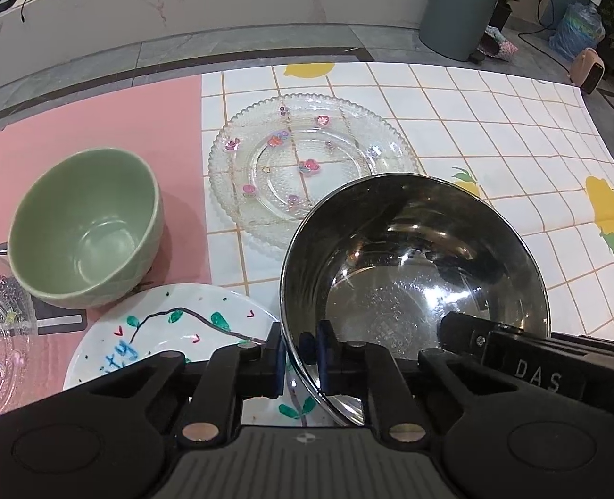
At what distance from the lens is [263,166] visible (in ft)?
0.810

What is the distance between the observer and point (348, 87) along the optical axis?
1.021 feet

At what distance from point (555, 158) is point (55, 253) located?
45.7 cm

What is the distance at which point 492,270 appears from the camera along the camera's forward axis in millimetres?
171

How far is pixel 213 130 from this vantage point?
26.7 centimetres

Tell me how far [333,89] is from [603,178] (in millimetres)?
344

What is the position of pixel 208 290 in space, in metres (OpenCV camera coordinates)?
(-0.055, 0.023, 0.192)

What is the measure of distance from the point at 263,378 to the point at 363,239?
0.105 m

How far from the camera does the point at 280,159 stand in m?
0.252

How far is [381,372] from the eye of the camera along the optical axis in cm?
8.7

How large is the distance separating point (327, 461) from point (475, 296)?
0.498 feet

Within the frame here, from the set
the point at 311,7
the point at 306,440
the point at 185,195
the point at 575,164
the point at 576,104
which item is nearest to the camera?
the point at 306,440

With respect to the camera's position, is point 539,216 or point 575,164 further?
point 575,164

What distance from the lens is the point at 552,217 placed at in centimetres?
26.4

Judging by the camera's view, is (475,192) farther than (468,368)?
Yes

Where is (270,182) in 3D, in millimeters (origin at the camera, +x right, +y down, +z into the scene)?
(-25, -47, 242)

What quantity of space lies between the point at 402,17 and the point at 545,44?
117.2cm

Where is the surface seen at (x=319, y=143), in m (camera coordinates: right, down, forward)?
(0.009, -0.082, 0.263)

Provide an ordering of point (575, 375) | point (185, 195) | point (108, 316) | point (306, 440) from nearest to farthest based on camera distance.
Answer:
point (306, 440), point (575, 375), point (108, 316), point (185, 195)

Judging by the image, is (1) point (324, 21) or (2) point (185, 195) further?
(1) point (324, 21)

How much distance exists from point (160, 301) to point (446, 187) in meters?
0.167

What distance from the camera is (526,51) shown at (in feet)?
4.503

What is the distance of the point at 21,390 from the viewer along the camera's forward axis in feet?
0.496
